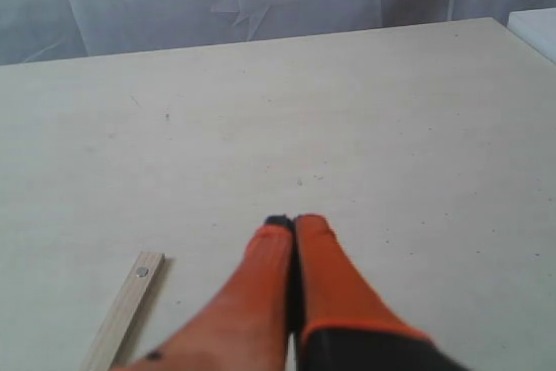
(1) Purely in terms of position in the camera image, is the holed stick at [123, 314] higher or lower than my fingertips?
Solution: lower
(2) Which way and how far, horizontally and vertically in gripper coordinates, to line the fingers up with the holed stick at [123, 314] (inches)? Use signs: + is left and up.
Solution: (4.2, -6.0)
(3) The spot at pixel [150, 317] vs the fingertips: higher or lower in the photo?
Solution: lower
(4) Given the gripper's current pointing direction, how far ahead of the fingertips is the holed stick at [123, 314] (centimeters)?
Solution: 15.2
